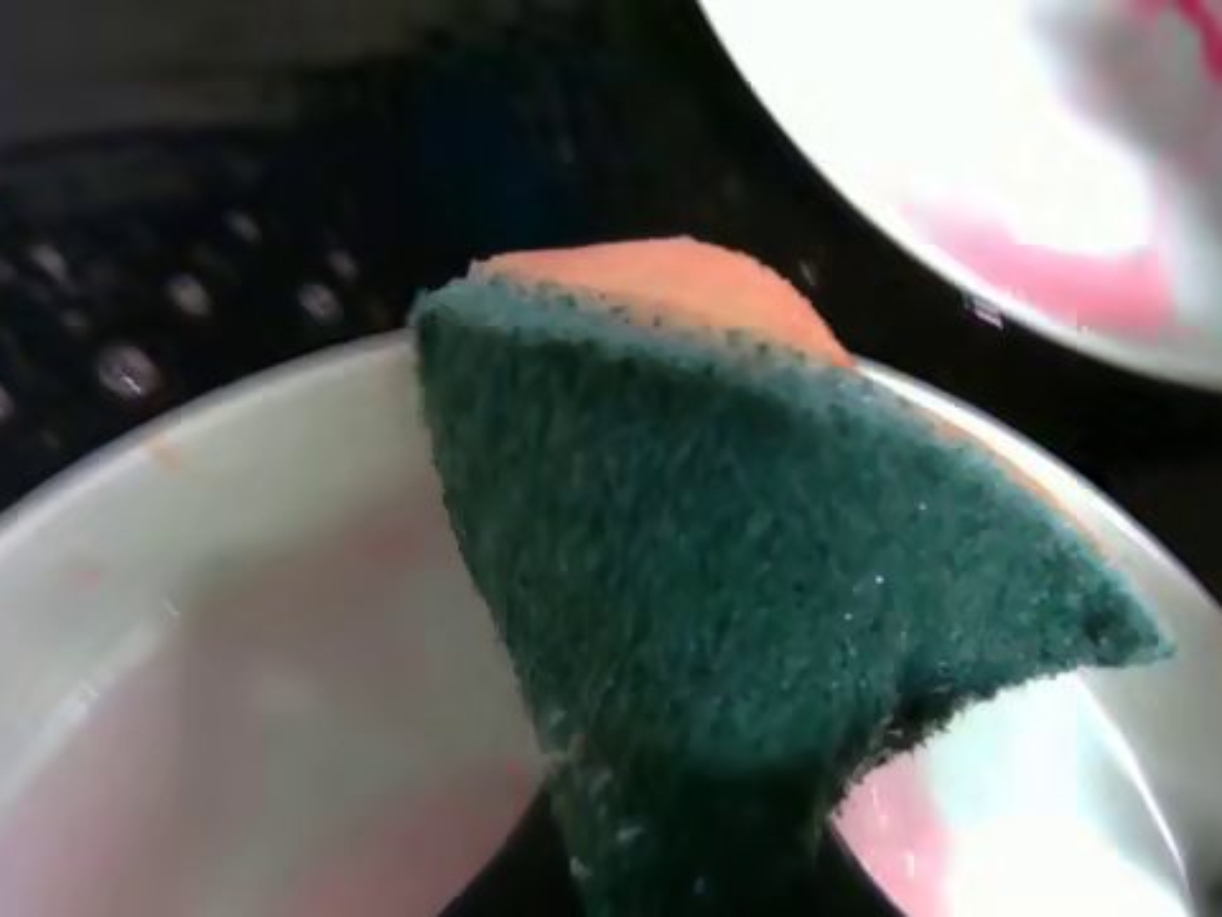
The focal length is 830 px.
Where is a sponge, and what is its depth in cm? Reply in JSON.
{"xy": [775, 574], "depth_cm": 6.9}
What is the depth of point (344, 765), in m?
0.100
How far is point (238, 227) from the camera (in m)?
0.115
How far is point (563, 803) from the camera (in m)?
0.067
